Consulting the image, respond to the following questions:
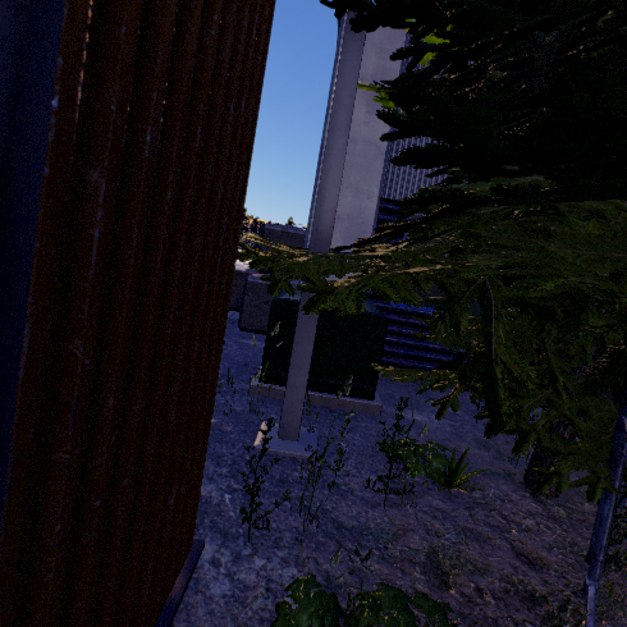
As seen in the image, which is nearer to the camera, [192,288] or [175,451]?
[192,288]

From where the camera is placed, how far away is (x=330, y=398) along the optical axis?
15.3ft

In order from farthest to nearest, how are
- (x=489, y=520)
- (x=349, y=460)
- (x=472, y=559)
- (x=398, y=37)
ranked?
1. (x=398, y=37)
2. (x=349, y=460)
3. (x=489, y=520)
4. (x=472, y=559)

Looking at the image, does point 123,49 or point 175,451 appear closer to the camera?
point 123,49

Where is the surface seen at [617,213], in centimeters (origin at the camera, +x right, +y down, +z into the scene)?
(202, -67, 258)

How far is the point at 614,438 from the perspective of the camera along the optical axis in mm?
2435

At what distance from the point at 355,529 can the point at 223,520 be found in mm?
853

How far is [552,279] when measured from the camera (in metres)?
1.64

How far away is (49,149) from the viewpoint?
2.16ft

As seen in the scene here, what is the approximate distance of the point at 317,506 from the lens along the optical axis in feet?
9.65

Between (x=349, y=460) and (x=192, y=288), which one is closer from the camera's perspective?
(x=192, y=288)

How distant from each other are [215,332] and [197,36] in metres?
1.24

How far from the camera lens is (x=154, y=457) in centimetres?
146

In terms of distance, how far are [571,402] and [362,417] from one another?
2.10 meters

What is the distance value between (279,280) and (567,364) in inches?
75.9

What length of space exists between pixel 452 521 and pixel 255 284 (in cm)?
504

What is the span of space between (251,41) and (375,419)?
378 centimetres

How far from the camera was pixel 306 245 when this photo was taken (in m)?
5.98

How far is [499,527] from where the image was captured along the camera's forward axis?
299cm

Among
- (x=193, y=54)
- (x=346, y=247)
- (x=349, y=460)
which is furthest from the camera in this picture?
(x=346, y=247)

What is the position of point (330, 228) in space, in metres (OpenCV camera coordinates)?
(0.15, -0.71, 3.34)

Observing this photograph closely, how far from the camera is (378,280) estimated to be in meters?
2.83

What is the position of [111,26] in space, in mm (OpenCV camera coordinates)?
(-376, -540, 747)
